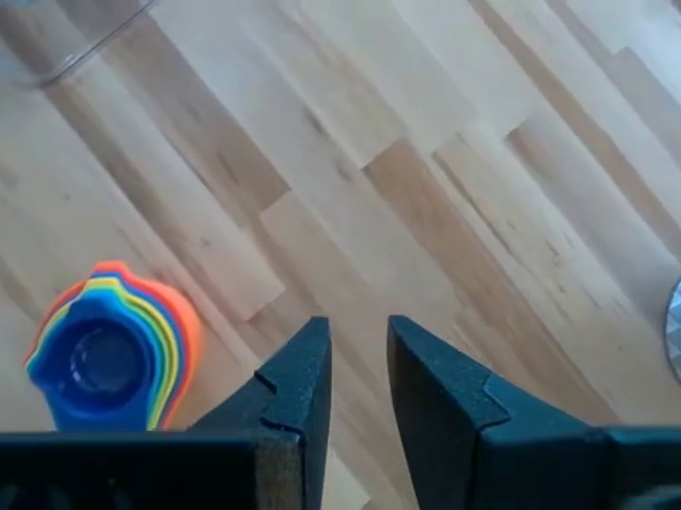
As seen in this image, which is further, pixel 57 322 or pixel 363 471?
pixel 363 471

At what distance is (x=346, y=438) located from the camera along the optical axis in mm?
305

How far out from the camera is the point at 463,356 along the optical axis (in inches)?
3.35

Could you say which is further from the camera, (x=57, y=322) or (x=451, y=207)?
(x=451, y=207)

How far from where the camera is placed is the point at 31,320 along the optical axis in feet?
0.95

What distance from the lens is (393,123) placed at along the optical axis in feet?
1.04

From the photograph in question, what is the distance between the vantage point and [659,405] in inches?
12.83

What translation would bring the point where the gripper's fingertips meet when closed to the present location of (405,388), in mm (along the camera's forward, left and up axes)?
(-19, -7, -7)

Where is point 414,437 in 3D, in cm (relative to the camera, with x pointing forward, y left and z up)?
(8.6, -1.4, -3.4)

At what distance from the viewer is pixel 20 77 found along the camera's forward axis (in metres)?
0.29

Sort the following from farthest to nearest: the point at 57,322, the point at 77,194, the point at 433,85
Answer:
1. the point at 433,85
2. the point at 77,194
3. the point at 57,322

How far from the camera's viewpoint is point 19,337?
0.29 metres

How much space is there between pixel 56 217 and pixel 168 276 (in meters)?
0.08

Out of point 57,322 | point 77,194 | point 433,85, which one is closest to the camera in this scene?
point 57,322

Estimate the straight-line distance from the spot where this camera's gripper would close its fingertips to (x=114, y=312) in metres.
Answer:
0.17

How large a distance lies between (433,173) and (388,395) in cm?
15.4

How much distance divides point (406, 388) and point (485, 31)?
0.31m

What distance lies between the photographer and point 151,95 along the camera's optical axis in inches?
11.90

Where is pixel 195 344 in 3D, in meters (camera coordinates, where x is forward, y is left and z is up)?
(0.256, 0.082, -0.051)

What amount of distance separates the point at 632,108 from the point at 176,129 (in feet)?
1.04

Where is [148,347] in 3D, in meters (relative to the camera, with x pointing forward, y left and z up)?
(0.229, 0.098, -0.047)

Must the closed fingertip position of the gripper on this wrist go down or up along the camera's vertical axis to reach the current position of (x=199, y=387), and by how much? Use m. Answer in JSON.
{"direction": "down", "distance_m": 0.068}

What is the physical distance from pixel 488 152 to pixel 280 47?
16.0 cm

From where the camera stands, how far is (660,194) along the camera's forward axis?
33.2 cm

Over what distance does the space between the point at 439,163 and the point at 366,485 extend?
22.2cm

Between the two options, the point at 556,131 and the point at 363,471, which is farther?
the point at 556,131

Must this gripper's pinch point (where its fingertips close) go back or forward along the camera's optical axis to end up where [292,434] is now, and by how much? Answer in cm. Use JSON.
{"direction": "back", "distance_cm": 5.3}
